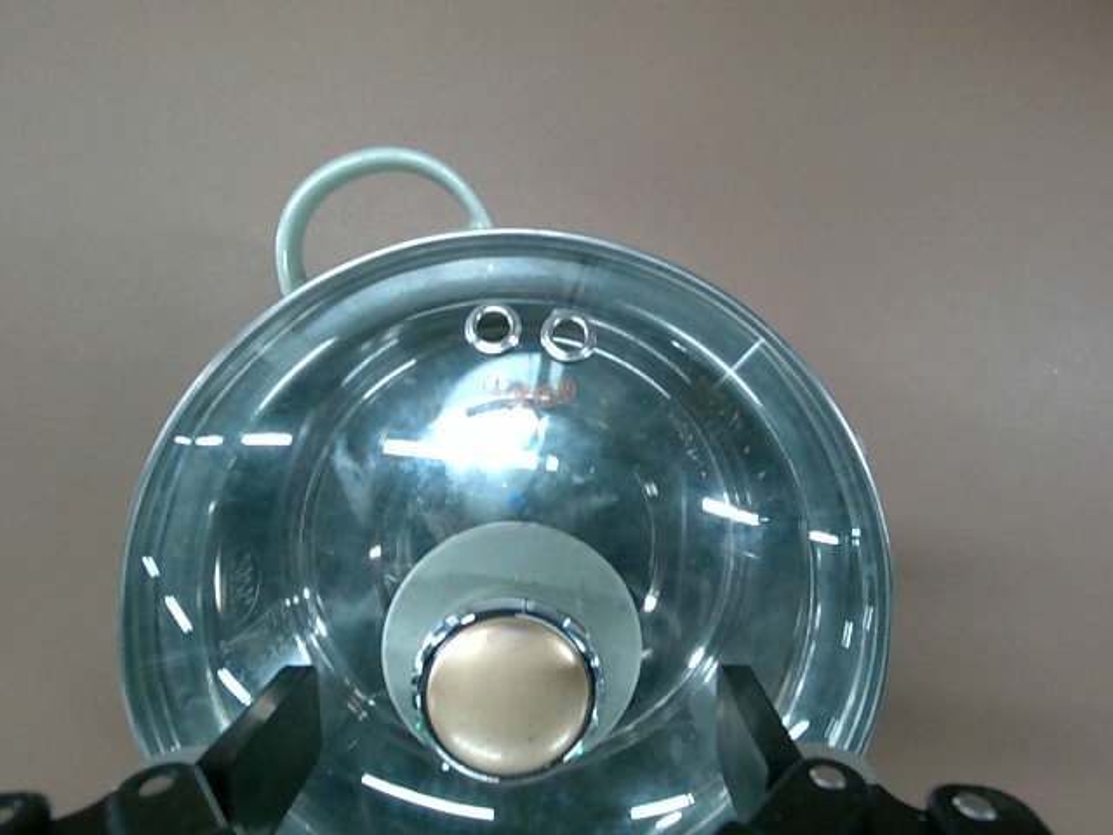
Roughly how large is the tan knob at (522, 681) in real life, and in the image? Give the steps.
True span ≈ 3.7 cm
Edges: (444, 747), (571, 641)
Span in the image = √((571 - 444)² + (747 - 641)²) = 165 px
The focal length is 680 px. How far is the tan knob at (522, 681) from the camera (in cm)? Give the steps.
Depth = focal length · true span / span in the image = 680 · 3.7 / 165 = 15.2 cm
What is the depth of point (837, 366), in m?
0.350
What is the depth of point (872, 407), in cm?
35.3
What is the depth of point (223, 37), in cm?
32.4
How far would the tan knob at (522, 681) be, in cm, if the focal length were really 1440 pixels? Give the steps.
Depth = focal length · true span / span in the image = 1440 · 3.7 / 165 = 32.3 cm
